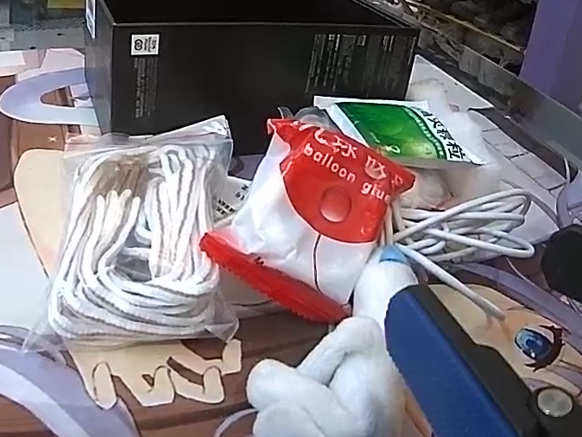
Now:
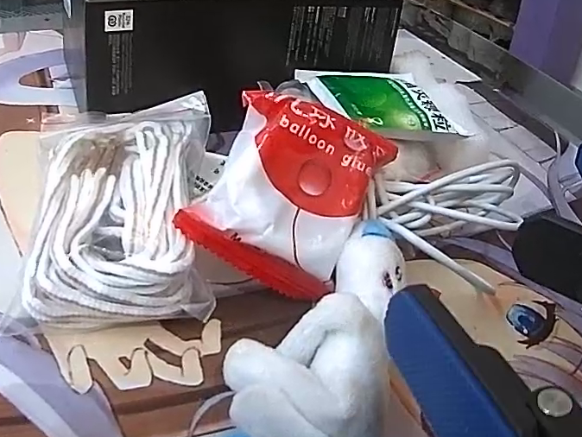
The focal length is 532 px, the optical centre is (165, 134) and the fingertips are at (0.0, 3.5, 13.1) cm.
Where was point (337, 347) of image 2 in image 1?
[356, 368]
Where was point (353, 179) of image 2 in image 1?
[372, 206]
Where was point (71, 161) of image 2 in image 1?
[97, 182]
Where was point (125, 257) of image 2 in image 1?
[152, 278]
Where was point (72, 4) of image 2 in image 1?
[97, 26]
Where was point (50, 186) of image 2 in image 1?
[76, 206]
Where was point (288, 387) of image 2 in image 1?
[310, 405]
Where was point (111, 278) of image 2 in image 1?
[138, 298]
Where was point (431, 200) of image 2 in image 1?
[445, 227]
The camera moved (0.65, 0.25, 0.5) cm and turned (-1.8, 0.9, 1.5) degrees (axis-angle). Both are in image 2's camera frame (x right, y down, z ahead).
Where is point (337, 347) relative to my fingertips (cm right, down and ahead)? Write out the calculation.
Match in image 1: (356, 368)
Lens distortion: too large to triangulate
Depth ≈ 12.3 cm
Right of the camera ≈ 4.4 cm
Down from the camera ≈ 5.4 cm
From the fingertips = (right, down, depth) − fingertips = (4.4, 5.4, 12.3) − (0.0, 3.5, 13.1) = (4.4, 1.9, -0.8) cm
Is that point where the fingertips would close? maybe
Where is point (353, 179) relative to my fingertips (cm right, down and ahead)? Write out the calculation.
Match in image 1: (372, 206)
Lens distortion: too large to triangulate
Depth ≈ 16.8 cm
Right of the camera ≈ 6.2 cm
Down from the camera ≈ 1.5 cm
From the fingertips = (right, down, depth) − fingertips = (6.2, 1.5, 16.8) − (0.0, 3.5, 13.1) = (6.2, -2.0, 3.7) cm
Is that point where the fingertips would close? no
